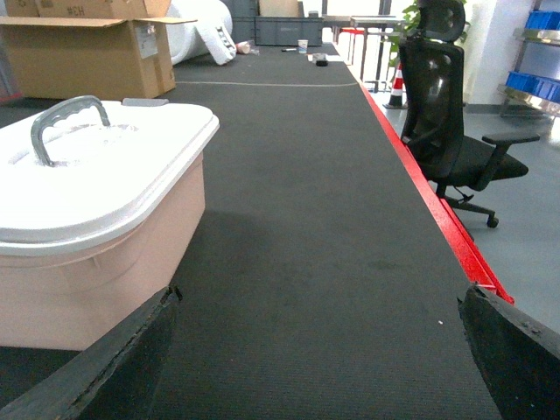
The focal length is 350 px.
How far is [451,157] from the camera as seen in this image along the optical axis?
5.403 feet

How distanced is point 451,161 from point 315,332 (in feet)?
5.055

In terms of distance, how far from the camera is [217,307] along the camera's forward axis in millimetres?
389

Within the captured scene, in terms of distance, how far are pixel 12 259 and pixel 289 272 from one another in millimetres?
282

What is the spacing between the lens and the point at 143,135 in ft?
1.282

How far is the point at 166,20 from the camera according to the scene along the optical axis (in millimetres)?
1152

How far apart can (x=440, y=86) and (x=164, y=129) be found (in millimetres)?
1439

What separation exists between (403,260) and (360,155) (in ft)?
1.295

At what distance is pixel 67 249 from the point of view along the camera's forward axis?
8.96 inches

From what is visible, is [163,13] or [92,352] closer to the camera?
[92,352]

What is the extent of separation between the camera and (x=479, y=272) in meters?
0.437

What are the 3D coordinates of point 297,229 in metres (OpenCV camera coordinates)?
(0.016, 0.019, 0.525)

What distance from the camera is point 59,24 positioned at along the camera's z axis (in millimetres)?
1036

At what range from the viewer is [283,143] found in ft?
2.837

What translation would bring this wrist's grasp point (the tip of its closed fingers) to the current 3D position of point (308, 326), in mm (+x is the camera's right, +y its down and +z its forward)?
(14, 93, 265)

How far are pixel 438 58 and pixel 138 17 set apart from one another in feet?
3.789

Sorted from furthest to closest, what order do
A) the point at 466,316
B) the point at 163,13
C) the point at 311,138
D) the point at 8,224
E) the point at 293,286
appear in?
the point at 163,13 > the point at 311,138 > the point at 293,286 > the point at 8,224 > the point at 466,316

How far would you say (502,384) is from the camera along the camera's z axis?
83 mm

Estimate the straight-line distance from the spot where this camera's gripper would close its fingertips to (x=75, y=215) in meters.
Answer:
0.208

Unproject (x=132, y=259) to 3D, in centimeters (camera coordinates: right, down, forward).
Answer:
(-12.7, 3.5, 28.8)

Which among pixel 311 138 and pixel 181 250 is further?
pixel 311 138

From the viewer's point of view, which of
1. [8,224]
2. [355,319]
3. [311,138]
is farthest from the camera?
[311,138]

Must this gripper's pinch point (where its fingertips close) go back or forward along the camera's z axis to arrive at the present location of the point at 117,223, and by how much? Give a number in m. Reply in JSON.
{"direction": "forward", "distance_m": 0.147}

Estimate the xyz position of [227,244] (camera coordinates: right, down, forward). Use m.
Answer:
(-0.082, 0.039, 0.487)

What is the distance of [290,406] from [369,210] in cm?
35.9

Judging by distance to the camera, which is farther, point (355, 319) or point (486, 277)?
point (486, 277)

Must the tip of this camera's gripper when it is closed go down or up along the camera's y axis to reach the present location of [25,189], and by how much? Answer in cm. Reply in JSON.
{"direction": "up", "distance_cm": 4.4}
